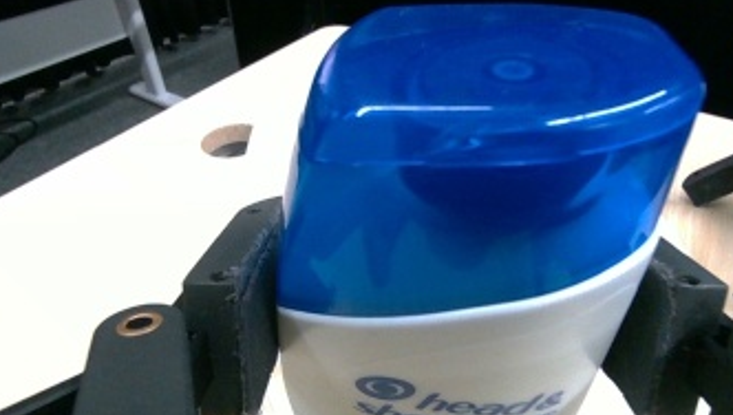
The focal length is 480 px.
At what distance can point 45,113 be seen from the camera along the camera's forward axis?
168.0 centimetres

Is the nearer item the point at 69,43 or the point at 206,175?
the point at 206,175

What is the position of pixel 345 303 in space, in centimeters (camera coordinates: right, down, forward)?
(-0.3, 1.4, 6.9)

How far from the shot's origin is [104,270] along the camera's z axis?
11.11 inches

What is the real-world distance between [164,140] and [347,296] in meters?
0.358

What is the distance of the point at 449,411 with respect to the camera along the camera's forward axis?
74 mm

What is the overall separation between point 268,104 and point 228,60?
67.75 inches

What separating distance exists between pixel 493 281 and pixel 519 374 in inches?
0.67

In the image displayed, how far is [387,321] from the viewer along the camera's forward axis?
2.67 inches

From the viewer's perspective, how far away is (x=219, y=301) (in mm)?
70

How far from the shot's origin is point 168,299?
266 mm

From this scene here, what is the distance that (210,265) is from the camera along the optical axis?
0.244ft

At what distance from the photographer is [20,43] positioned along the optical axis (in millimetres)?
1353

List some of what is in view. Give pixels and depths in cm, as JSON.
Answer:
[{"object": "shampoo bottle", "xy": [471, 265], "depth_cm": 6.2}]

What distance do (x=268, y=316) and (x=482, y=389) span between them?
0.119 feet

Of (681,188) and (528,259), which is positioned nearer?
(528,259)

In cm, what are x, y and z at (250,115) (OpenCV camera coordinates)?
(-9.7, -7.8, 40.8)

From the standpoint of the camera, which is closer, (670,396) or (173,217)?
(670,396)
